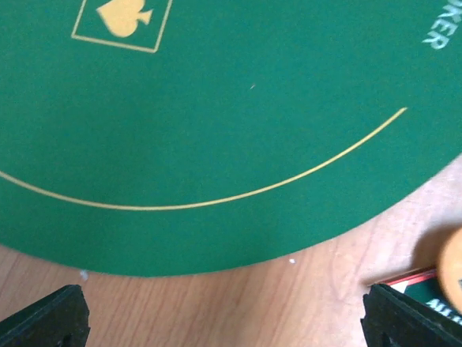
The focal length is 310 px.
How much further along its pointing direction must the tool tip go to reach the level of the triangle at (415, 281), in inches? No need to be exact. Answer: 2 inches
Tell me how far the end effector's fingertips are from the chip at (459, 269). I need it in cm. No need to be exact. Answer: 12 centimeters
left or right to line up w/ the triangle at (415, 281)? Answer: right
